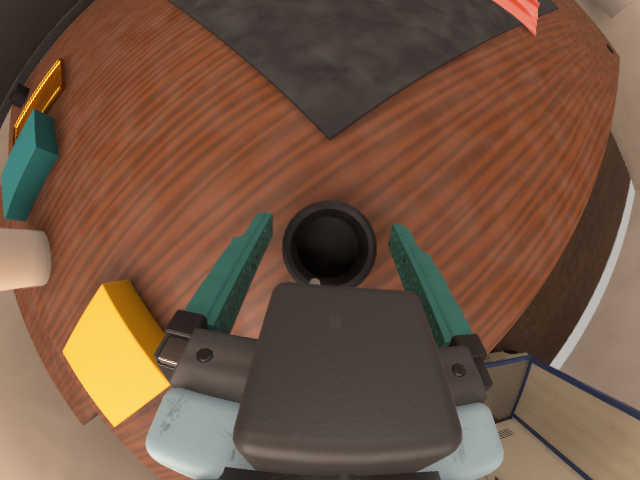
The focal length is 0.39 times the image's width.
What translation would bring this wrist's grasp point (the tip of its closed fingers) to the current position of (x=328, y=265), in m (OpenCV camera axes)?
(-0.001, 0.030, 0.050)

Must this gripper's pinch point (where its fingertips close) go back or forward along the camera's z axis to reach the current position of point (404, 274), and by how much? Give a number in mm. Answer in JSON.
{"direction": "back", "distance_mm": 40}

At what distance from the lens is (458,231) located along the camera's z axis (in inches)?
8.75

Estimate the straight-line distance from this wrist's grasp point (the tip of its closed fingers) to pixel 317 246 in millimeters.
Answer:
53

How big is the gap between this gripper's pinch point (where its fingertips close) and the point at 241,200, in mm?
103

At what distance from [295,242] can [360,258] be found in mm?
54

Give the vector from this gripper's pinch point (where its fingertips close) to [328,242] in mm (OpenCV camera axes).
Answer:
(-1, 10, 51)

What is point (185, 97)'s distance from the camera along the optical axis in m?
0.227

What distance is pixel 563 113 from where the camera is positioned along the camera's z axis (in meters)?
0.226

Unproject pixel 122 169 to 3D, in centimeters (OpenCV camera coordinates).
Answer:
(-23.7, -8.5, 22.5)

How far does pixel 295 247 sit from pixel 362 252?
0.179 ft

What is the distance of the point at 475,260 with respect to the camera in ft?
0.726

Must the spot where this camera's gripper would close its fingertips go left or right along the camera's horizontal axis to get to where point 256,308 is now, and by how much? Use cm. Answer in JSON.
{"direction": "left", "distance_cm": 6.7}

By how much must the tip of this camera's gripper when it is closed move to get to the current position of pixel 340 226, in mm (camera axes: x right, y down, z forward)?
(10, -5, 50)

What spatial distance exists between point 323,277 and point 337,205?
7.5 cm

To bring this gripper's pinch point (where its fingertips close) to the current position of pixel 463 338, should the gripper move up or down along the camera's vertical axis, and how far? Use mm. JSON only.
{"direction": "down", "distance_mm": 43}

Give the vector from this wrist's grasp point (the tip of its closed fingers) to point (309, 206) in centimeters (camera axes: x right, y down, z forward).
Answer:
(-1.5, -1.6, 0.2)

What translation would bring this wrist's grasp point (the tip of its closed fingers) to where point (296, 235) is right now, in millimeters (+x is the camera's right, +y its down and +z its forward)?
(-27, 4, 27)

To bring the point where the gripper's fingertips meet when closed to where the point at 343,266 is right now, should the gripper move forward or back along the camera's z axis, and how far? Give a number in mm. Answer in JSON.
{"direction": "forward", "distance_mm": 50}

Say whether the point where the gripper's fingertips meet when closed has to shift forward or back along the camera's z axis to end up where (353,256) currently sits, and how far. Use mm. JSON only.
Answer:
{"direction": "forward", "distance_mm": 50}
